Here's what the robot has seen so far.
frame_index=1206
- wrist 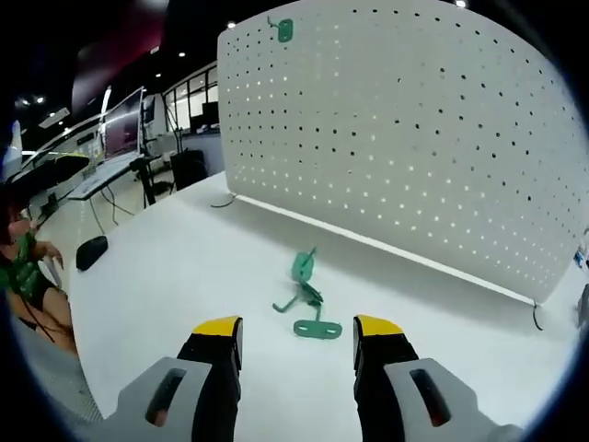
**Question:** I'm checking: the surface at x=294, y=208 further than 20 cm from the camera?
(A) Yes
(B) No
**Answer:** A

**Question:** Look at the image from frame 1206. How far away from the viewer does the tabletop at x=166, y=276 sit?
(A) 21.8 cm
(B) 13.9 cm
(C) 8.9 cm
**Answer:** A

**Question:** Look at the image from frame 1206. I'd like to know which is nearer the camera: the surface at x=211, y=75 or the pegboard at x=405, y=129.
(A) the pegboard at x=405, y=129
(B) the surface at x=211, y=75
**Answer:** A

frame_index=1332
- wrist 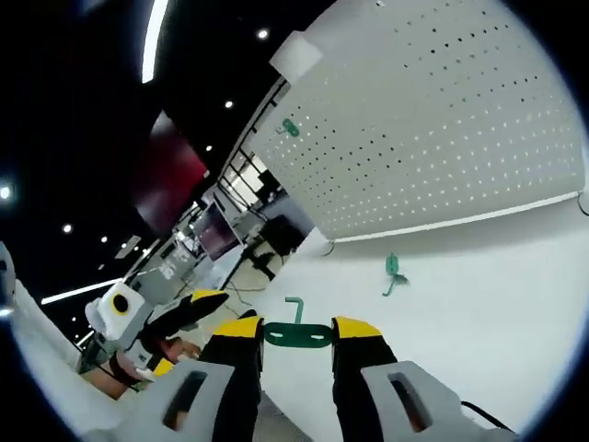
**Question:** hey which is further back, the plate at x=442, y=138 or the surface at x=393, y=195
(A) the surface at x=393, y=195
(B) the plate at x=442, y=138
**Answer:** A

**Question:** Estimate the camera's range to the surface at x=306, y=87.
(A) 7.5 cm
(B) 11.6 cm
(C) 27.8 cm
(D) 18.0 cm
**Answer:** C

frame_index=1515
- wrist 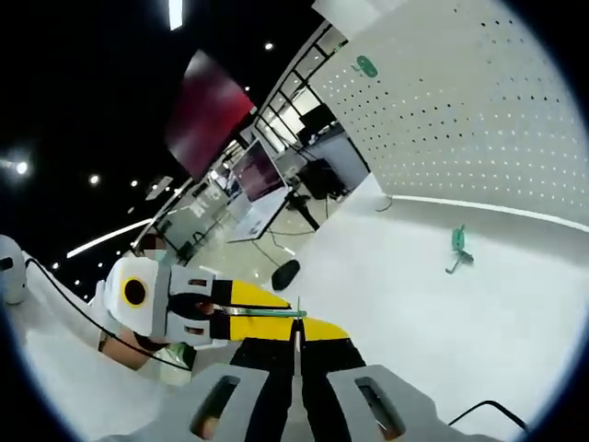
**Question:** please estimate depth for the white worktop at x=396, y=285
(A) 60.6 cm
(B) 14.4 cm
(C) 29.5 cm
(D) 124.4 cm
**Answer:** C

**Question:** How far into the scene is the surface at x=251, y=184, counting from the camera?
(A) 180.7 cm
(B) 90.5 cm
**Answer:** B

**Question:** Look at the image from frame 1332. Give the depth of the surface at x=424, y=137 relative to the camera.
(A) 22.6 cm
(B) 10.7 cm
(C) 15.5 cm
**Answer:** A

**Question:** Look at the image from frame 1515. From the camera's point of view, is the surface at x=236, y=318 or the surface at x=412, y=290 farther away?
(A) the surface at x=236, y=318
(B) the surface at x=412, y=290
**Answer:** B

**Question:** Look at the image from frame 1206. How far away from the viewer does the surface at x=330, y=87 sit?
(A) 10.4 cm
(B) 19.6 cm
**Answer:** B

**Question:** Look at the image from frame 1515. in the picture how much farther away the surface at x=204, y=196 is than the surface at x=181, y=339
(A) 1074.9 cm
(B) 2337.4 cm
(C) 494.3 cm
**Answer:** C

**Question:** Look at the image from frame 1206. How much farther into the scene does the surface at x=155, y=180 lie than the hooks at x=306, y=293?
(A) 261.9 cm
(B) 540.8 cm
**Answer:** A

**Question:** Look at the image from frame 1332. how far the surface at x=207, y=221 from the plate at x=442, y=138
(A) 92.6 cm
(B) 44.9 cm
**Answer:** A

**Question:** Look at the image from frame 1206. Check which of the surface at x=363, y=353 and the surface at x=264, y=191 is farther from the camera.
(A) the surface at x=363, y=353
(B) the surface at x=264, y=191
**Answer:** B

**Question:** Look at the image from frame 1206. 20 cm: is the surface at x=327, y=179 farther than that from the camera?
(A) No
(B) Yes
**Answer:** B

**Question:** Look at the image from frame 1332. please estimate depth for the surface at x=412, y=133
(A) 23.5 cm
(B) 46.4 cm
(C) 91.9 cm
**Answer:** A

